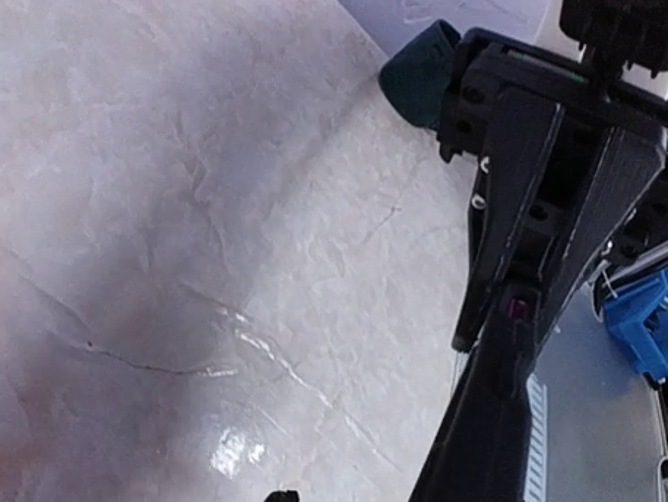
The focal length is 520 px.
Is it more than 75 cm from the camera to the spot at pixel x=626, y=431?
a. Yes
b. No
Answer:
b. No
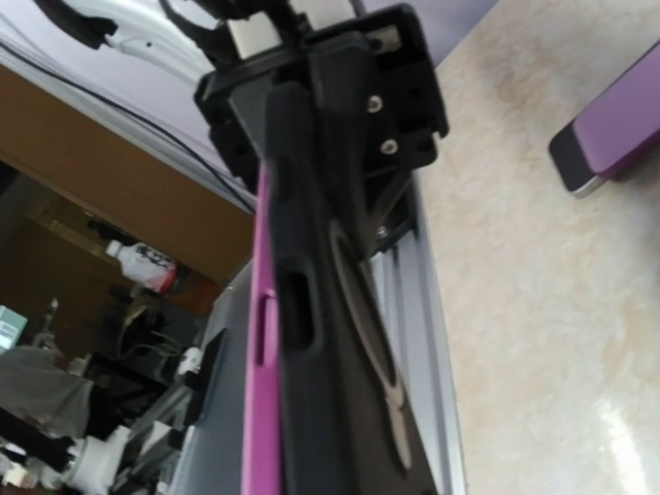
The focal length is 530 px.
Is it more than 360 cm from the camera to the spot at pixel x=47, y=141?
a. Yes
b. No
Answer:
b. No
